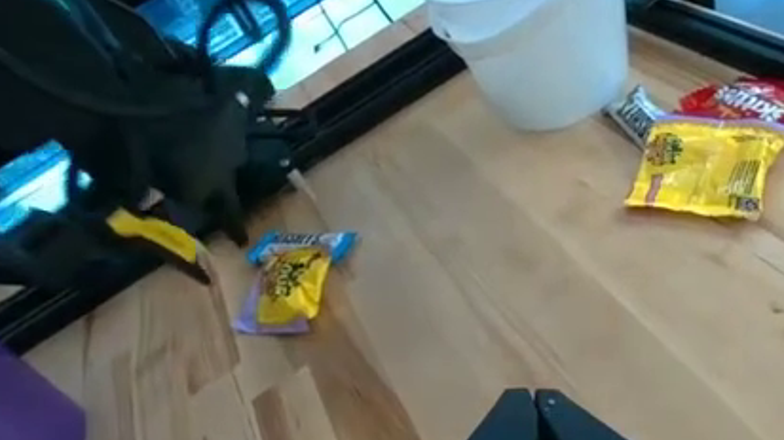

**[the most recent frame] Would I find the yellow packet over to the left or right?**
Right

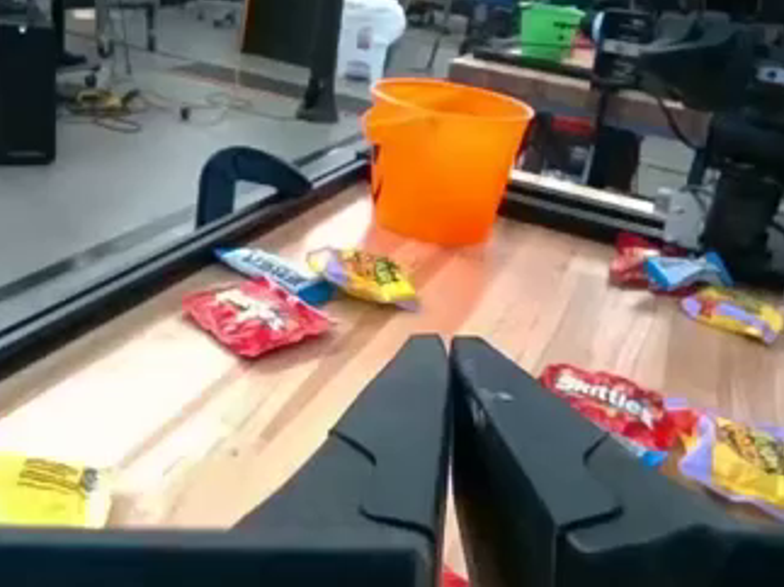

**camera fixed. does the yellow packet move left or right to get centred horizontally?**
Right

